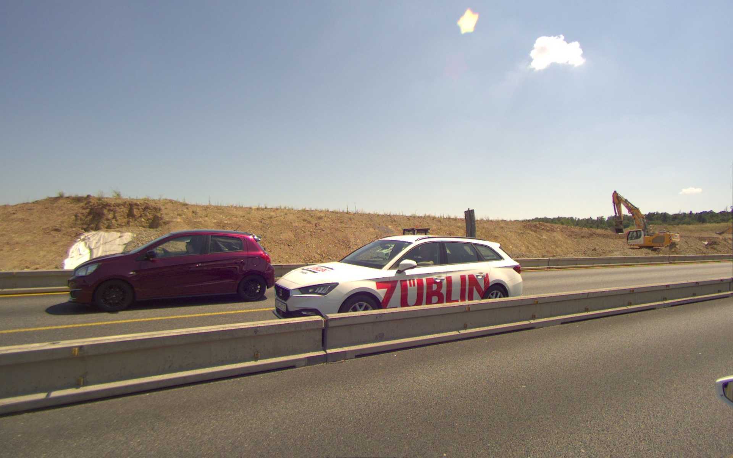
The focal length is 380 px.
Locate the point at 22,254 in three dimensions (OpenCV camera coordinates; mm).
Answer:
(-28099, 1749, 30455)

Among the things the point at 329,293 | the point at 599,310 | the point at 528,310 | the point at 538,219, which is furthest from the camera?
the point at 538,219

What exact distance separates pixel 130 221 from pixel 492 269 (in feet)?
123

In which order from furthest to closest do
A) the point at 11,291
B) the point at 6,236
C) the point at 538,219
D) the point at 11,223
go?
the point at 538,219 > the point at 11,223 > the point at 6,236 > the point at 11,291

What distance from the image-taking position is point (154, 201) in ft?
120

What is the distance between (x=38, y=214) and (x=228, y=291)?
135 feet

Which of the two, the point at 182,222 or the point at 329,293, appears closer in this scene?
the point at 329,293

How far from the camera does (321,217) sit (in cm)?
4370

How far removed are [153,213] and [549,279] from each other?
35.4m

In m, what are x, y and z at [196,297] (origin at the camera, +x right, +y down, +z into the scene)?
(-3.63, 1.32, 7.88)

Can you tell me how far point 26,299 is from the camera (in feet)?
24.2

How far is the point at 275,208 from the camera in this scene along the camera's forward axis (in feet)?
139

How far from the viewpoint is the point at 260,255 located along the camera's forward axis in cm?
807

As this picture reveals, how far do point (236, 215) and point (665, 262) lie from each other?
116ft

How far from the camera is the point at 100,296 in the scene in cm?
786

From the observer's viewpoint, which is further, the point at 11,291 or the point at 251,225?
the point at 251,225

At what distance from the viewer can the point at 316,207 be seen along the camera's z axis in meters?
45.8

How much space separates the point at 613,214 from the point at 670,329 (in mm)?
51559

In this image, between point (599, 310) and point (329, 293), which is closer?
point (329, 293)

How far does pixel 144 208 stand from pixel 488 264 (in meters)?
37.9

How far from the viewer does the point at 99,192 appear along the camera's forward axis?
37612 millimetres

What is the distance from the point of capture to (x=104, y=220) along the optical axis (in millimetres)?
34572

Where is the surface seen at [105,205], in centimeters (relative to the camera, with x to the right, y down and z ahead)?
(-2492, -237, 3547)
